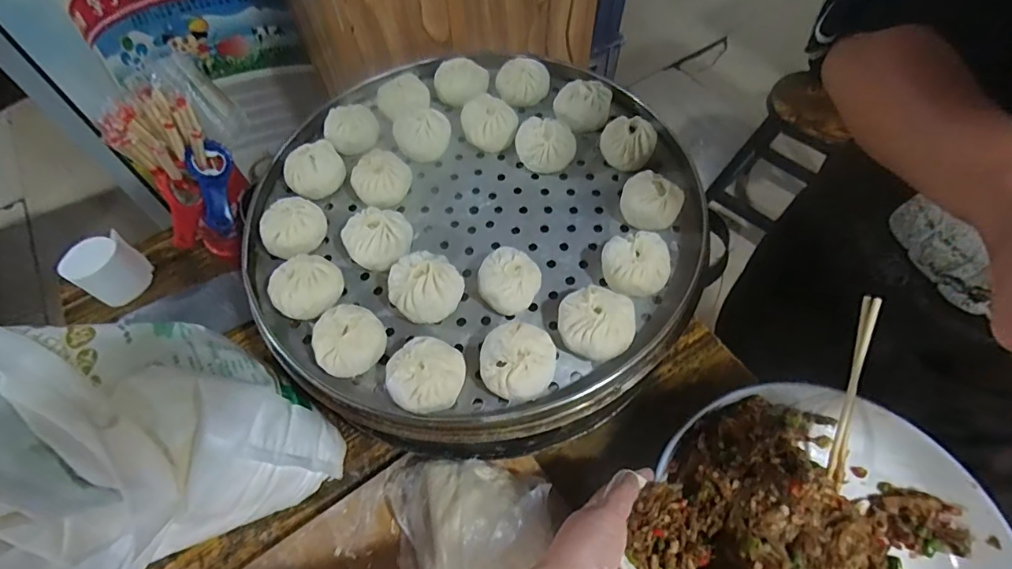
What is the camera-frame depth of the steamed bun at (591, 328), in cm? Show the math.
Edge pixels: (557, 323), (636, 323)
Real size across the view ≈ 7.4 cm
Size in pixels = 636 - 557 = 79 px
Focal length ≈ 480 px
Depth = focal length × real size / size in pixels = 480 × 7.4 / 79 = 45.0 cm
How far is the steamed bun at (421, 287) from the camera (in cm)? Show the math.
Edge pixels: (387, 287), (465, 287)
Real size across the view ≈ 7.6 cm
Size in pixels = 465 - 387 = 78 px
Depth = focal length × real size / size in pixels = 480 × 7.6 / 78 = 46.8 cm
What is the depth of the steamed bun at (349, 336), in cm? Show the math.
Edge pixels: (311, 341), (387, 341)
Real size across the view ≈ 7.1 cm
Size in pixels = 387 - 311 = 76 px
Depth = focal length × real size / size in pixels = 480 × 7.1 / 76 = 44.8 cm
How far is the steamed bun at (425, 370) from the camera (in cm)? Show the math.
Edge pixels: (385, 375), (465, 375)
Real size across the view ≈ 7.2 cm
Size in pixels = 465 - 385 = 80 px
Depth = focal length × real size / size in pixels = 480 × 7.2 / 80 = 43.2 cm
